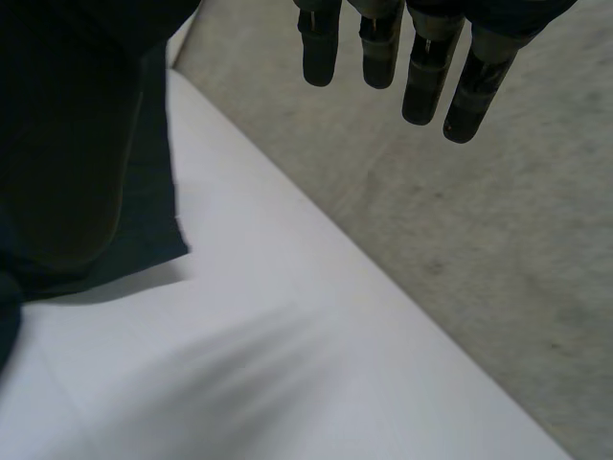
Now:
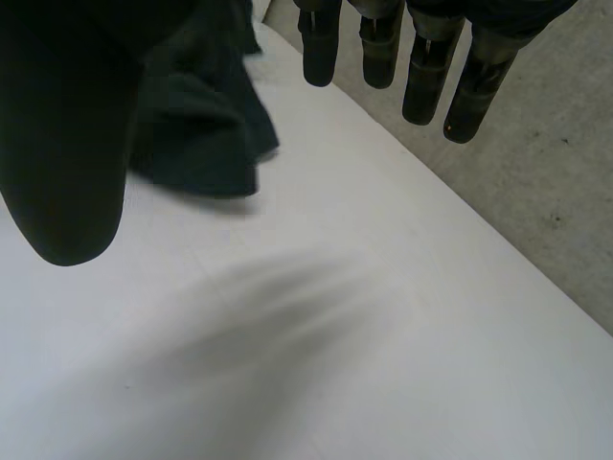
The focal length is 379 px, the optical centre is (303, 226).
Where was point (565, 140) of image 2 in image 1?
[440, 195]
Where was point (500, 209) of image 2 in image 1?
[390, 256]
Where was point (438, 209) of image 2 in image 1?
[330, 258]
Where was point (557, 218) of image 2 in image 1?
[437, 265]
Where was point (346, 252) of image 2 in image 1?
[221, 309]
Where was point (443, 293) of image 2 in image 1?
[321, 345]
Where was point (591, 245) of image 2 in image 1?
[465, 290]
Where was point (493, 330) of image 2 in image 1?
[368, 379]
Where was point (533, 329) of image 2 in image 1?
[410, 374]
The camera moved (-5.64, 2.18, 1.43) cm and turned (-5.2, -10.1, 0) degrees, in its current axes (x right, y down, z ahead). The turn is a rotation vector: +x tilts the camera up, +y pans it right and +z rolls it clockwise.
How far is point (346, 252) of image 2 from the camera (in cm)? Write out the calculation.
Same point in image 1: (221, 309)
Lens distortion: small
Without the rotation = (221, 309) rotated by (5.2, 10.1, 0) degrees = (290, 272)
Disparity in x = 290 − 346 = -56 px
Pixels from centre = 290 − 303 = -13 px
Depth = (focal length × move right − pixels from centre × move ahead) / disparity = (379 × (-5.64) − (-13) × 1.43) / (-56) = (-2137.56 − (-18.59)) / (-56) = -2118.97 / (-56) = 37.8 cm
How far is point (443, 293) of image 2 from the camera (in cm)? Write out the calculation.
Same point in image 1: (321, 345)
Lens distortion: small
Without the rotation = (321, 345) rotated by (5.2, 10.1, 0) degrees = (388, 310)
Disparity in x = 388 − 443 = -55 px
Pixels from centre = 388 − 303 = 85 px
Depth = (focal length × move right − pixels from centre × move ahead) / disparity = (379 × (-5.64) − 85 × 1.43) / (-55) = (-2137.56 − 121.55) / (-55) = -2259.11 / (-55) = 41.1 cm
